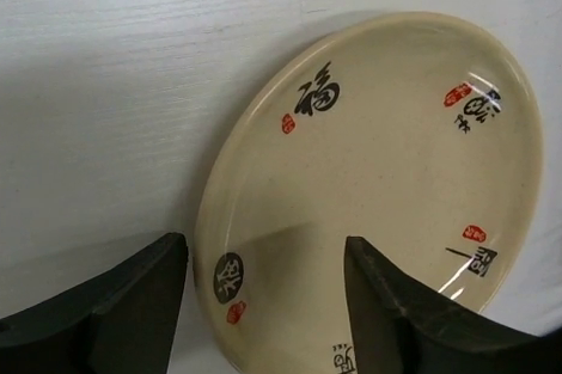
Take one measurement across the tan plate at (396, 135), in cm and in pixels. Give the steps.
Actual span ≈ 14.5 cm
Edges: (203, 311), (528, 86)
Span in pixels = √((528 - 203)² + (311 - 86)²) = 395 px
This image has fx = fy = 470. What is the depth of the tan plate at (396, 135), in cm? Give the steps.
Depth = focal length · actual span / span in pixels = 470 · 14.5 / 395 = 17.3 cm
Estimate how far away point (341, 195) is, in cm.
17.3
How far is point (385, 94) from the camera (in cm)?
16.5
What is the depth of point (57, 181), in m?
0.136
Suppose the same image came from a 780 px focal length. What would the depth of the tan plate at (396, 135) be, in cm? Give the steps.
Depth = focal length · actual span / span in pixels = 780 · 14.5 / 395 = 28.6 cm
